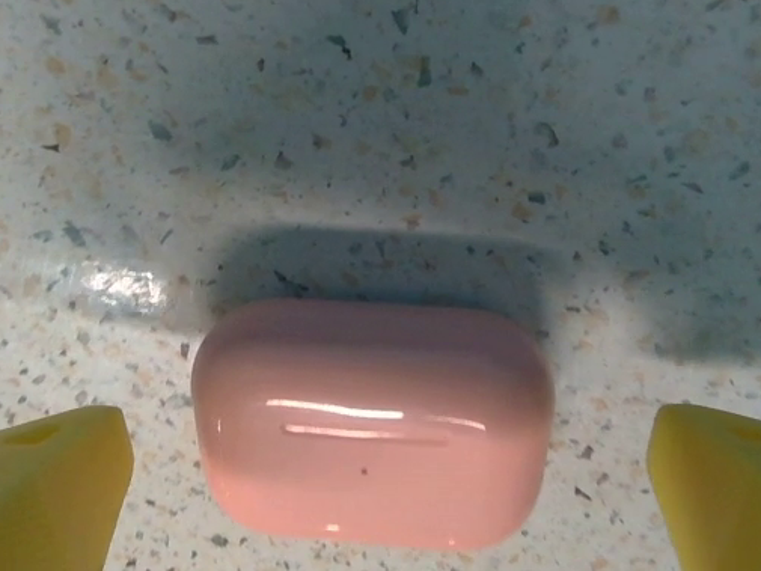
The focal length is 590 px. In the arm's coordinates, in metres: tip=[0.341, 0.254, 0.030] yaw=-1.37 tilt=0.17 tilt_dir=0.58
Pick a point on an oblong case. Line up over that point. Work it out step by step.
Oblong case: at (374, 422)
Spot straight below the gripper: (387, 434)
Error right in the picture ~ -0.002 m
Error up in the picture ~ 0.005 m
Picture right, in the arm's axes = (cos(yaw), sin(yaw)) = (cos(-1.37), sin(-1.37)) = (0.199, -0.980)
Picture up, in the arm's axes = (-sin(yaw), cos(yaw)) = (0.980, 0.199)
Move = error right * picture right + error up * picture up = -0.002 * (0.199, -0.980) + 0.005 * (0.980, 0.199) = (0.005, 0.003) m
Target = tip + move = (0.341, 0.254) + (0.005, 0.003) = (0.346, 0.257) m
Distance to move = sqrt(0.005**2 + 0.003**2) = 0.006 m
Lined up before the move (within 0.02 m)? 0.006 < 0.02, so yes
